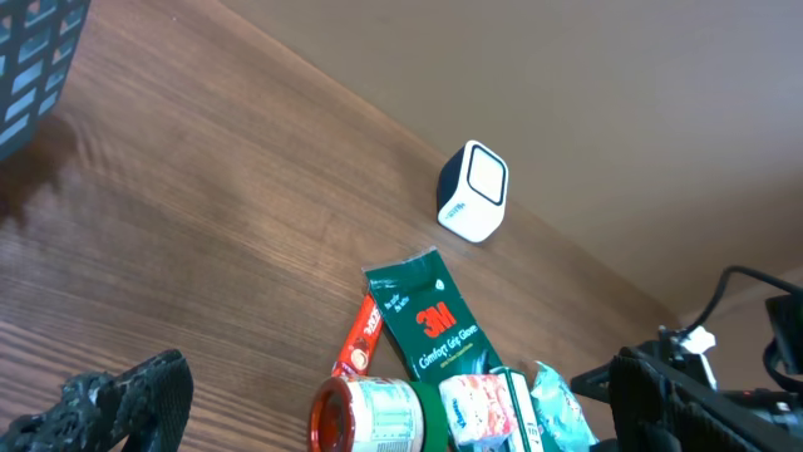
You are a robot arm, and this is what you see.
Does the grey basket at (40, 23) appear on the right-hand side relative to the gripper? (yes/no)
no

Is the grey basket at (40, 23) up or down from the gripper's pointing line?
up

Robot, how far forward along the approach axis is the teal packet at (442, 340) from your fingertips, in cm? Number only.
25.8

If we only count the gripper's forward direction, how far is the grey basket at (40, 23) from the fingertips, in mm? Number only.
165

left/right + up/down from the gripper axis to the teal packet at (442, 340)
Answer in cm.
right: 4.1; down: 22.0

